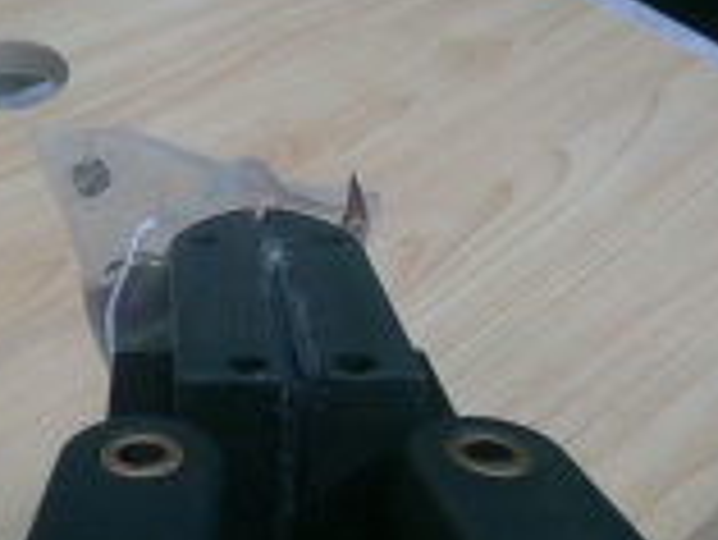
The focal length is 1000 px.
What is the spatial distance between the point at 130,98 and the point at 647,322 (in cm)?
20.5

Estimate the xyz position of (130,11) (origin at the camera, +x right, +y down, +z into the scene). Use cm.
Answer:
(-10.2, -11.5, 43.1)

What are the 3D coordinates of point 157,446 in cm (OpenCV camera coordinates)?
(-1.5, 1.4, 7.5)

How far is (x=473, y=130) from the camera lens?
40.3cm

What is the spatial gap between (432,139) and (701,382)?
0.431 feet

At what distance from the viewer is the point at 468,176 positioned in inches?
14.98

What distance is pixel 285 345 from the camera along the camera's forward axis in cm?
8.8

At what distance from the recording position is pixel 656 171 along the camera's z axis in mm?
400

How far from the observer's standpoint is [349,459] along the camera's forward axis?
8.4cm

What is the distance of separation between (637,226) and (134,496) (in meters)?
0.33

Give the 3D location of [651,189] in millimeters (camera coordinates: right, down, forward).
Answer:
(105, -30, 392)

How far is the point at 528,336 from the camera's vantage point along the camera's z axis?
32.8cm

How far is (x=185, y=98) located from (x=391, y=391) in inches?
12.83

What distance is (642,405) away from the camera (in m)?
0.32

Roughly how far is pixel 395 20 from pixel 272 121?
0.318ft

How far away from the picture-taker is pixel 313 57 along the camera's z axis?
424 millimetres

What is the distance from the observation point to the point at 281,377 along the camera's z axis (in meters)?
0.08

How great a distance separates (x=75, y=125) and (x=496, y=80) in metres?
0.17
